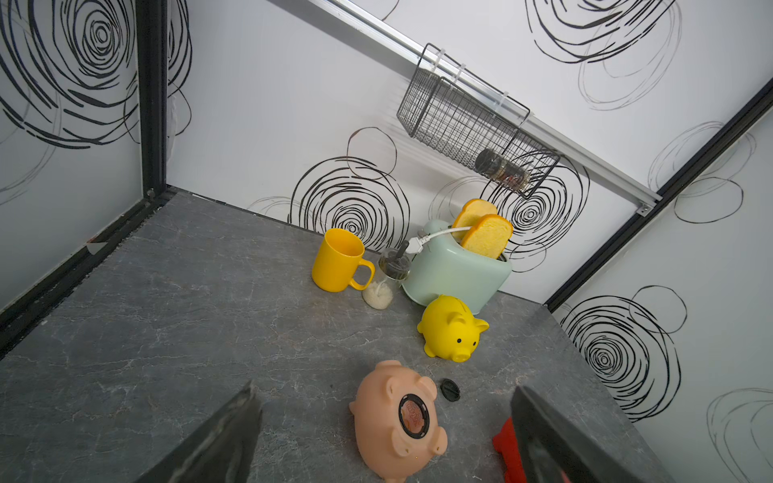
1. If the robot picked up the pale pink piggy bank at (x=401, y=436), which way would it have to carry it in the image to reach the yellow piggy bank at (x=449, y=327), down or up? Answer in JSON.
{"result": "up"}
2. What is the depth of the pale pink piggy bank at (x=401, y=436) relative to the yellow piggy bank at (x=449, y=327), as seen from the camera: farther or closer? Answer in JSON.
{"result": "closer"}
3. gripper close to the pale pink piggy bank at (x=401, y=436): should it move right or left to line up? Answer in JSON.
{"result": "right"}
4. Which way should the gripper move sideways to line up with the yellow piggy bank at (x=449, y=327), left or right? Answer in JSON.
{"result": "right"}
